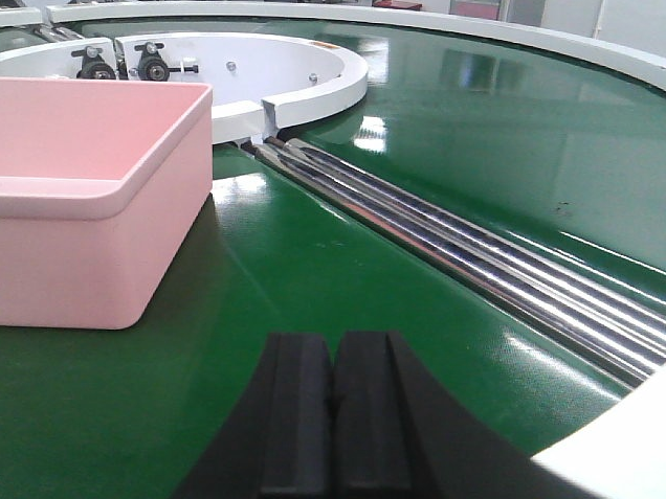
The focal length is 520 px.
Question: how far is the spot at pixel x=183, y=402 from the spot at pixel x=26, y=265 in real life
Options: 20.7 cm | 11.6 cm | 37.1 cm
Answer: 11.6 cm

Question: From the camera's point of view, which is nearer: the spot at pixel x=183, y=402 or the spot at pixel x=180, y=327?
Options: the spot at pixel x=183, y=402 | the spot at pixel x=180, y=327
Answer: the spot at pixel x=183, y=402

Question: Say whether the spot at pixel x=127, y=398 is located less than 50 cm from the camera that shot this.
Options: Yes | No
Answer: Yes

Question: If I'm looking through this camera, how far away is the spot at pixel x=331, y=340?
Options: 17.2 cm | 32.5 cm
Answer: 32.5 cm

Question: Please tell me the depth of the spot at pixel x=386, y=321 as seen from the camera.
Options: 51.0 cm | 34.0 cm
Answer: 34.0 cm

Question: Let me know whether the spot at pixel x=559, y=369 is farther from the camera than 50 cm.
Options: Yes | No
Answer: No

Question: Can you tell how far the spot at pixel x=26, y=265 is from the camera?
Options: 13.4 cm | 28.8 cm | 62.0 cm
Answer: 28.8 cm

